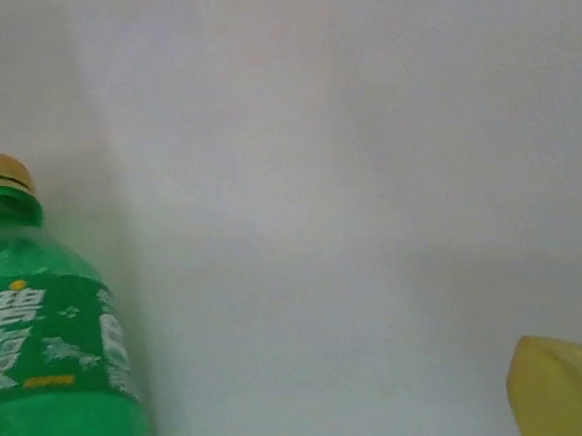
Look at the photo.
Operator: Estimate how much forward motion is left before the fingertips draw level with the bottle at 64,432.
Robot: 0.7 cm
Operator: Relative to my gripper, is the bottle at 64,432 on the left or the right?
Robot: left
